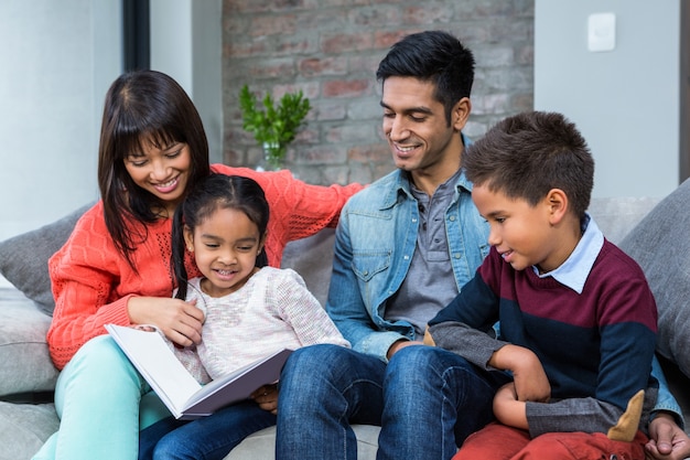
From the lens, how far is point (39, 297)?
76.8 inches

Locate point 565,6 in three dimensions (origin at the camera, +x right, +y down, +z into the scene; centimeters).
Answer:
(79, -80, 304)

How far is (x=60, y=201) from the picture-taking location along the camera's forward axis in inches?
119

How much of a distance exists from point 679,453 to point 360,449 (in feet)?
1.68

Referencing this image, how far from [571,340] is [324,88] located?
237 centimetres

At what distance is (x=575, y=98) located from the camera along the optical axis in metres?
3.04

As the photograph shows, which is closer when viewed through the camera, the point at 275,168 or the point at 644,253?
the point at 644,253

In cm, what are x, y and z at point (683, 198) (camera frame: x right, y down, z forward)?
(65, -6, 162)

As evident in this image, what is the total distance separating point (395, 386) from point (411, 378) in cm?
3

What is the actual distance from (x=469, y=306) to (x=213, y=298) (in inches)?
20.0

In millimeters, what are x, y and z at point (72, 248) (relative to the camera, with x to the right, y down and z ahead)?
(-563, 39, 1757)

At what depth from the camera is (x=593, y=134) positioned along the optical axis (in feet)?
9.93

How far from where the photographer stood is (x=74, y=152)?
3092mm

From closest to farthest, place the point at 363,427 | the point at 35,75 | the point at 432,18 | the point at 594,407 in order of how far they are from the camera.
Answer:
the point at 594,407 → the point at 363,427 → the point at 35,75 → the point at 432,18

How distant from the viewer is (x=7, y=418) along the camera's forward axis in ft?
5.14

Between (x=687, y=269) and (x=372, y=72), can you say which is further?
(x=372, y=72)

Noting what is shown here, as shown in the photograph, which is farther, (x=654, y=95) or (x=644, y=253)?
(x=654, y=95)

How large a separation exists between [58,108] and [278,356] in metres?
1.97

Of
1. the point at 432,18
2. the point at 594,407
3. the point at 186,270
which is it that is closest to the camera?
the point at 594,407

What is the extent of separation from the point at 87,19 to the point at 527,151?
232 cm

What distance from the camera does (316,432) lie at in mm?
1308

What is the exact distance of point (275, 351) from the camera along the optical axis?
146 cm

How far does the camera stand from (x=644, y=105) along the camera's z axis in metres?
2.98
